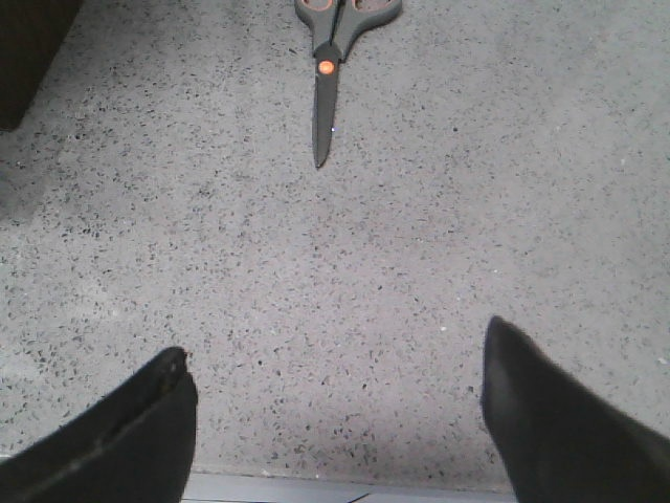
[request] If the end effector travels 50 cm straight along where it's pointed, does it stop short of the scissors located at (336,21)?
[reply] no
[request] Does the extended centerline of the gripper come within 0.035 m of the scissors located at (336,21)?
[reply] no
